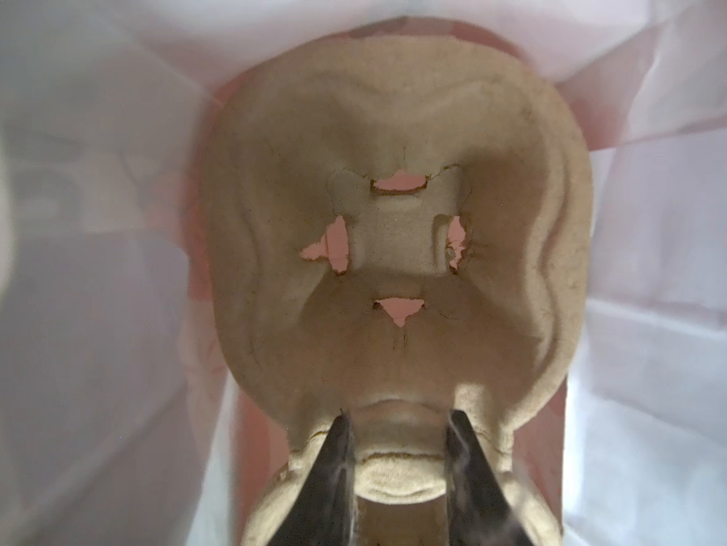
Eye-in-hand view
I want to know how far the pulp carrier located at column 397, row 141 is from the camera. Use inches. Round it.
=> Approx. 4 inches.
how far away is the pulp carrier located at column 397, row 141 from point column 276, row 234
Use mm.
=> Approx. 45 millimeters.
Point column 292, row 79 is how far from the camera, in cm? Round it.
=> Approx. 8 centimeters.
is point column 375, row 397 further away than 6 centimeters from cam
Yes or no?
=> Yes.
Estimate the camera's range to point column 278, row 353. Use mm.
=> Approx. 100 millimeters.
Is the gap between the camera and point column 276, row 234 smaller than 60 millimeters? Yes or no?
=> No.
